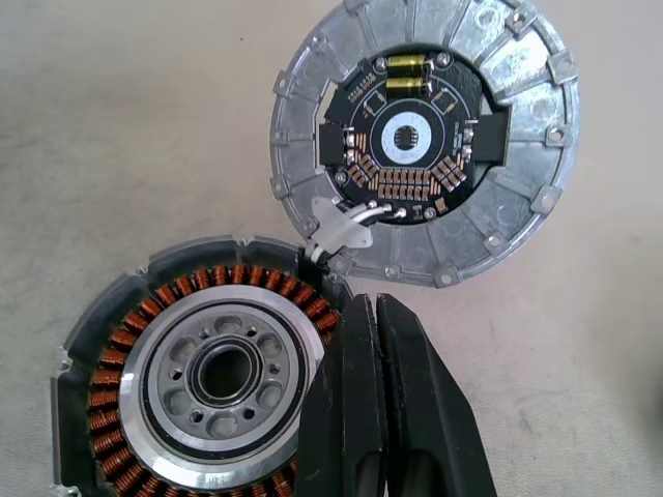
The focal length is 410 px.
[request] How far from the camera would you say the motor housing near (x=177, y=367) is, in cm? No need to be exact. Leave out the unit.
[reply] 11
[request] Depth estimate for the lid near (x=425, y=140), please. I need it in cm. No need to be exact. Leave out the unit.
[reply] 11
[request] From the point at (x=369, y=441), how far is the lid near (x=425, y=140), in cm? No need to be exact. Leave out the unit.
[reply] 8
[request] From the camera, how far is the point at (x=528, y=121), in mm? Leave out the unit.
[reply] 100
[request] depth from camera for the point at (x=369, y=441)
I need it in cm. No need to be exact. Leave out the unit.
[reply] 6
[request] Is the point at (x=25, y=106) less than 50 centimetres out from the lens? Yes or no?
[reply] yes
